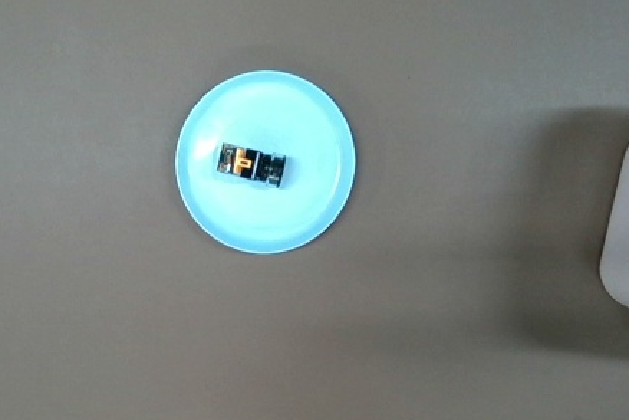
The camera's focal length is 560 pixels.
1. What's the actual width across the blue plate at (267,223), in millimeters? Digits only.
187
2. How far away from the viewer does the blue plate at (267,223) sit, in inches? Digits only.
23.6
